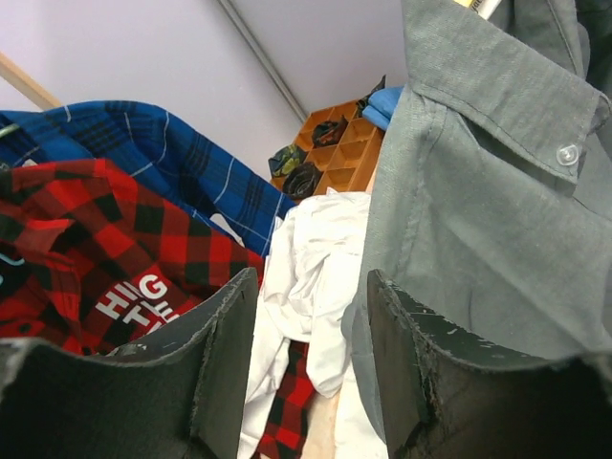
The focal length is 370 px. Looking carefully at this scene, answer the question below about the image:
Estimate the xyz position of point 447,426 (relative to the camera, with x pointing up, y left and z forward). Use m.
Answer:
(-0.033, -0.023, 0.063)

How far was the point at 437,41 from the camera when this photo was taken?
171 mm

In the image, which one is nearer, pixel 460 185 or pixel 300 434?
pixel 460 185

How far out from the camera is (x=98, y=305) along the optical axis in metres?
0.489

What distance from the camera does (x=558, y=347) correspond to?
0.713 feet

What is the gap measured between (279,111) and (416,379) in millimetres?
1090

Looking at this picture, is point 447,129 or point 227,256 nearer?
point 447,129

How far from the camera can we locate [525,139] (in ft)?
0.596

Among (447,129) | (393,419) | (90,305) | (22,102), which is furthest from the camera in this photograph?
(22,102)

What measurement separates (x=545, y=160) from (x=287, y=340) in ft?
1.613

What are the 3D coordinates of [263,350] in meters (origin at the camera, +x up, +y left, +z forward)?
(-0.188, 0.074, 0.584)

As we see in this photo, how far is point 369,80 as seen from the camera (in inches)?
36.86

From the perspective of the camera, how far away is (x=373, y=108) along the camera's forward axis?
0.835 m

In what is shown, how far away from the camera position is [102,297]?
491 millimetres

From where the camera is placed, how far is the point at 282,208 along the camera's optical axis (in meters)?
0.719

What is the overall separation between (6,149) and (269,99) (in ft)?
2.330

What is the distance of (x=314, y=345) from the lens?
0.530 meters

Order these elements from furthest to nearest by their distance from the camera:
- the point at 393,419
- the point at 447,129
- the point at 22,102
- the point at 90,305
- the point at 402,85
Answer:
the point at 402,85 > the point at 22,102 > the point at 90,305 > the point at 447,129 > the point at 393,419

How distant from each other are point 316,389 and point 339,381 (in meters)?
0.035

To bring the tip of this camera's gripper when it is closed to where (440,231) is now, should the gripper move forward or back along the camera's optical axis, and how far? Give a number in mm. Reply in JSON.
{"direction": "forward", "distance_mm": 43}

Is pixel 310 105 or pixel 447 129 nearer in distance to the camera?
pixel 447 129

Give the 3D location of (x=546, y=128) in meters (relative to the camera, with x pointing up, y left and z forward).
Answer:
(0.050, -0.116, 0.183)

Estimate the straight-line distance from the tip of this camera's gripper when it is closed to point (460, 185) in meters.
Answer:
0.090

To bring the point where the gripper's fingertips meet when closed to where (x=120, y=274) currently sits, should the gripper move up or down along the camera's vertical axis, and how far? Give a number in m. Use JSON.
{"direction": "down", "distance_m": 0.039}

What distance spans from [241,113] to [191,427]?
3.261 feet

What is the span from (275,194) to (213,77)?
41.4 cm

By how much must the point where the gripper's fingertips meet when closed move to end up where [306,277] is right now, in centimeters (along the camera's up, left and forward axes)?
(-5.9, 0.8, 46.5)
